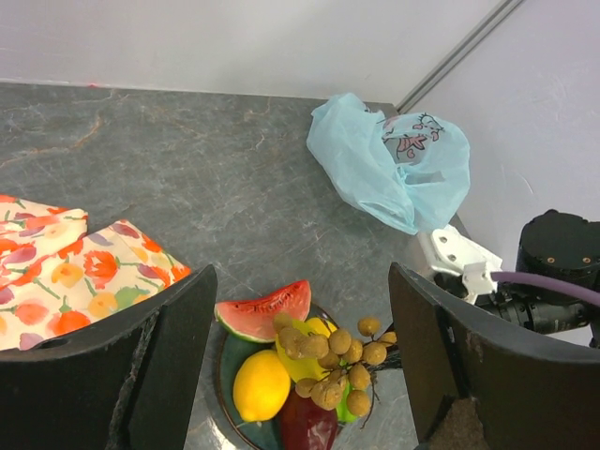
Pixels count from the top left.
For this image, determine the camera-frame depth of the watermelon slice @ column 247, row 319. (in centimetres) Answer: 47.0cm.
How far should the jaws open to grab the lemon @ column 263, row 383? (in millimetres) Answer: 70mm.
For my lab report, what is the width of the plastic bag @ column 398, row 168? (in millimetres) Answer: 316mm.
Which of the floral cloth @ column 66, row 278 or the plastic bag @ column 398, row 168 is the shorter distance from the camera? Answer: The floral cloth.
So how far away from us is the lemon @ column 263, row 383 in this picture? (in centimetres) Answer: 43.0cm.
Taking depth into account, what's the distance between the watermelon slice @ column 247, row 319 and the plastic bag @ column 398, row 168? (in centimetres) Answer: 40.8cm.
